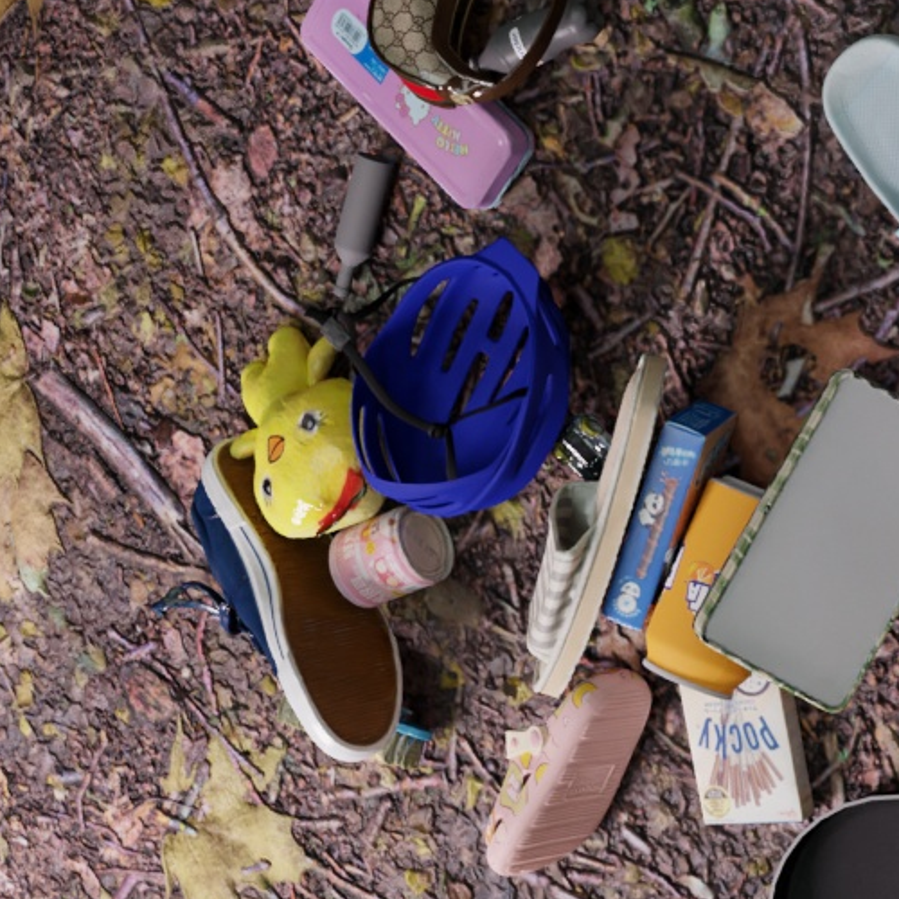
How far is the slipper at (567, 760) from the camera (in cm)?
125.3
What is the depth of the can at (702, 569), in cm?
113.8
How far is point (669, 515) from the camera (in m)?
1.145
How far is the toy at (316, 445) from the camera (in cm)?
130.0
